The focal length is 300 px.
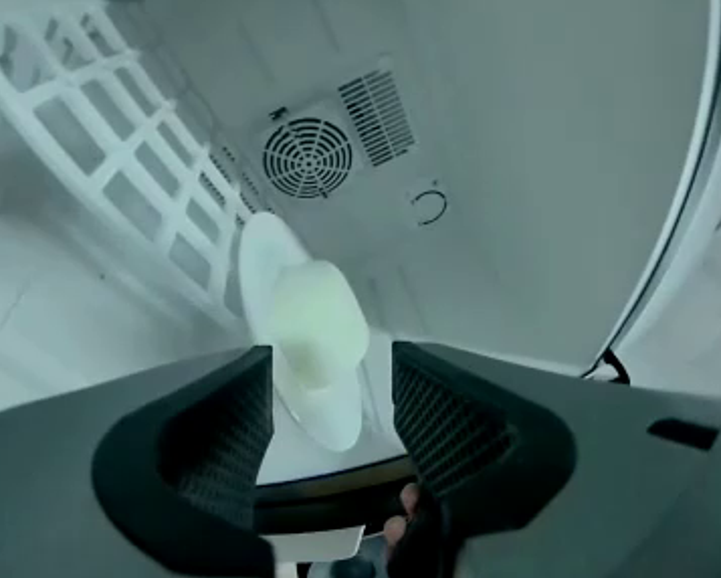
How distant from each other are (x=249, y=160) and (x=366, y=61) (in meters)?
0.127

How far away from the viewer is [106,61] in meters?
0.085

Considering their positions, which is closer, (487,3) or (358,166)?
(487,3)

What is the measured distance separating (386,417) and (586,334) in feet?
0.585

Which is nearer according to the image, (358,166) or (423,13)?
(423,13)

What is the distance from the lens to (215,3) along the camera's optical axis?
131mm

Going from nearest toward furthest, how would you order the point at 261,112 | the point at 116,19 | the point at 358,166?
1. the point at 116,19
2. the point at 261,112
3. the point at 358,166

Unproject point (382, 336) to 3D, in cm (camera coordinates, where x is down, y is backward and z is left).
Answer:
(4.9, -32.5, -2.3)

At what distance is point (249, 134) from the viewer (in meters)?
0.211

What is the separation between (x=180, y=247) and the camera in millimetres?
116

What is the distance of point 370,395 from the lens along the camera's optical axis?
0.299 meters

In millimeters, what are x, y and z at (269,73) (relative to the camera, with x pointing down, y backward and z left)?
(-156, -180, 67)

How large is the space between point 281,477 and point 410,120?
0.354 meters

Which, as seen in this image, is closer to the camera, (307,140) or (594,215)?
(594,215)

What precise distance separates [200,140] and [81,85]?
0.291ft

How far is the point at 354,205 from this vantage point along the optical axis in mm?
296

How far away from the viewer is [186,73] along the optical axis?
6.33 inches

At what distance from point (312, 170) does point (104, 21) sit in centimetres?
18.9

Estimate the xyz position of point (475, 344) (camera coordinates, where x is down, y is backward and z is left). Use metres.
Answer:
(0.054, -0.285, -0.106)

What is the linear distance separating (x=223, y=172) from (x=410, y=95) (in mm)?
168

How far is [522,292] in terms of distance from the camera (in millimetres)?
279

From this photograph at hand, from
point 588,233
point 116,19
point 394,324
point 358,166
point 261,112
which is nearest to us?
point 116,19

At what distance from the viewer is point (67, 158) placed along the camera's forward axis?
0.218 feet
